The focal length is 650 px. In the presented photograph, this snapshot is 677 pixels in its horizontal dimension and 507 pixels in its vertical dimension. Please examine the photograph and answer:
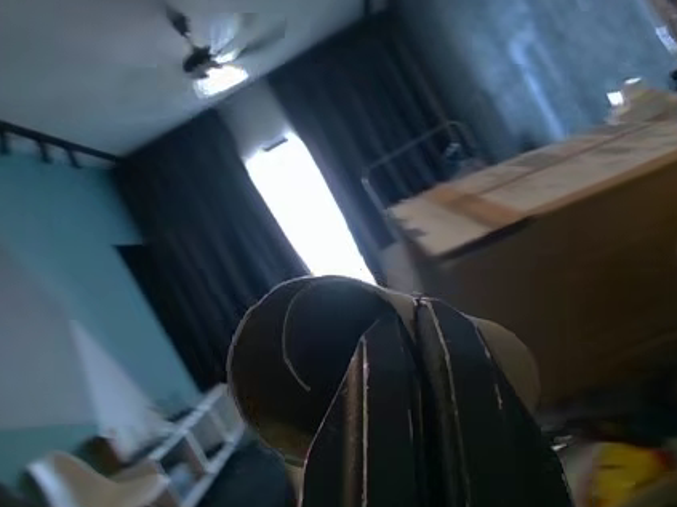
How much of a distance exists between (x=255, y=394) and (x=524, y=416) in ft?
0.170

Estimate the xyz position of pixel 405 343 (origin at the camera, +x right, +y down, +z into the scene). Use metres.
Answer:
(0.010, 0.013, 0.092)

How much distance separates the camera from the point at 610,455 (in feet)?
1.348

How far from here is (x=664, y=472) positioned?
0.380 m

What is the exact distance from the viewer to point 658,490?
1.093 ft

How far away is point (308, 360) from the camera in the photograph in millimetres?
111

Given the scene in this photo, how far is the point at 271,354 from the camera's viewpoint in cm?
11.4

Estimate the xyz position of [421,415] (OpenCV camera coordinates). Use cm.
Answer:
(1.0, 2.0, 8.1)

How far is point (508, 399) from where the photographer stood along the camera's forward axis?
0.079 m

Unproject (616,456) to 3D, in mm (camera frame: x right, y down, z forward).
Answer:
(177, 129, 407)

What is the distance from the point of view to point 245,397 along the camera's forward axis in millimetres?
116

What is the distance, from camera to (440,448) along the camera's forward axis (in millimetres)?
74

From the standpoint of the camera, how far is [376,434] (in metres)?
0.075
